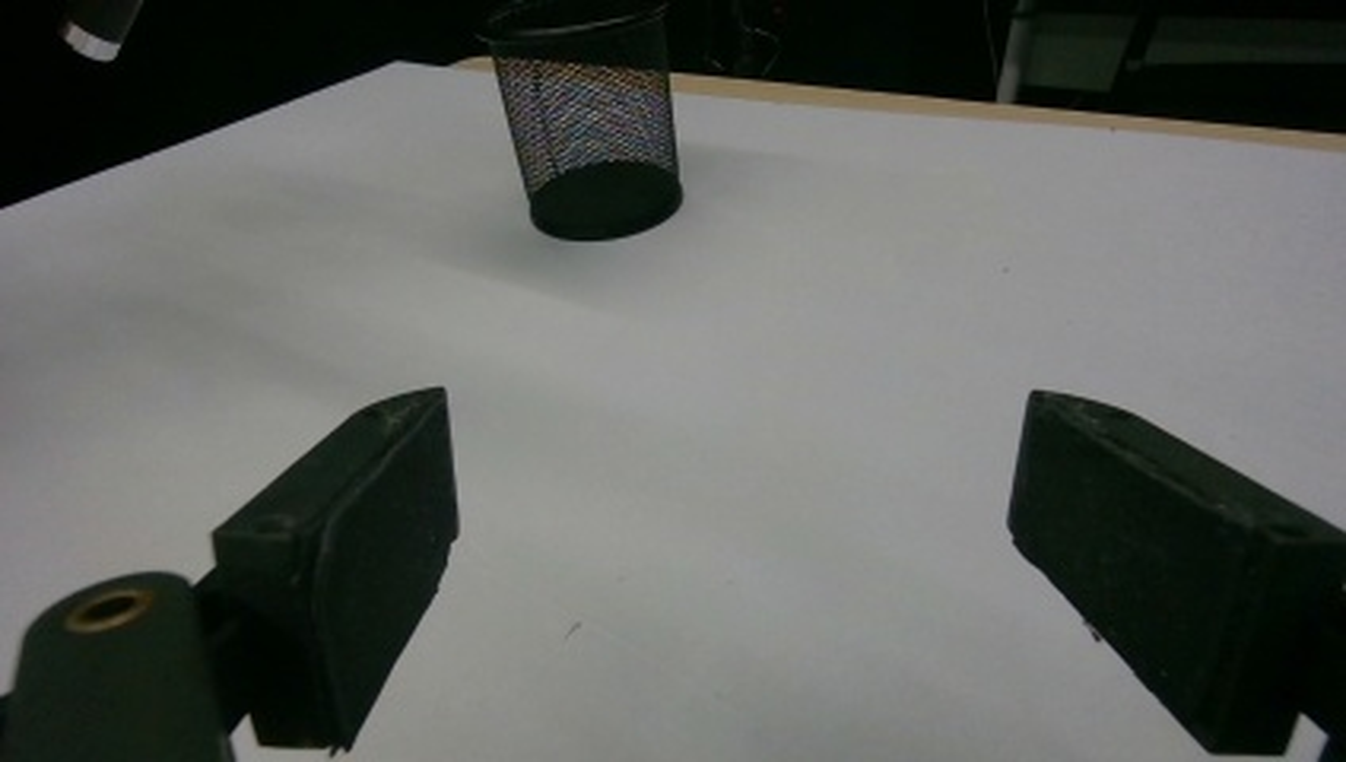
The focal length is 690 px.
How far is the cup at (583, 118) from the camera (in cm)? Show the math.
True size ~ 7.6 cm
Endpoints: (509, 124), (670, 112)
Size in pixels = sqrt((670 - 509)**2 + (124 - 112)**2) = 161 px
Distance from the camera = focal length * true size / size in pixels = 690 * 7.6 / 161 = 32.6 cm
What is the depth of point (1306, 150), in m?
0.34
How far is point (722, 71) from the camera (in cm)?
181.8
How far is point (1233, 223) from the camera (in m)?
0.30
